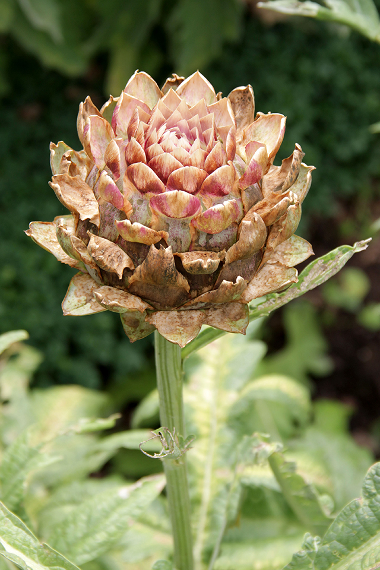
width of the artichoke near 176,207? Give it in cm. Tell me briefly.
10.7 cm, roughly.
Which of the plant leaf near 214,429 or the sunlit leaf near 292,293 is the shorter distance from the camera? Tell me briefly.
Closer: the sunlit leaf
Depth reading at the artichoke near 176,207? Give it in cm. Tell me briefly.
33.2 cm, roughly.
